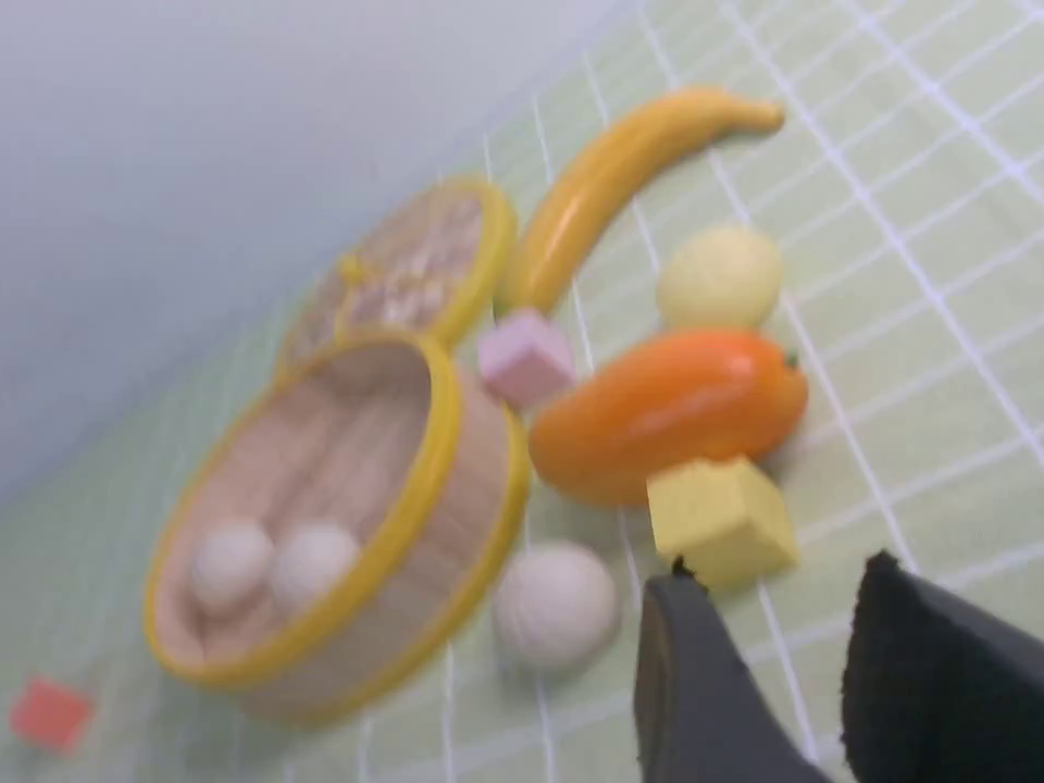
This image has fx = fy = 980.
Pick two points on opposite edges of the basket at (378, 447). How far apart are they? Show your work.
Physical size: about 19.1 cm
Edge pixels: (204, 685), (474, 381)
Size in the image = sqrt((474 - 204)^2 + (685 - 381)^2) = 407 px
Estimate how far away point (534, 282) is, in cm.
53.0
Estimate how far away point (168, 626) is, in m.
0.532
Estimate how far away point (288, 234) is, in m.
0.856
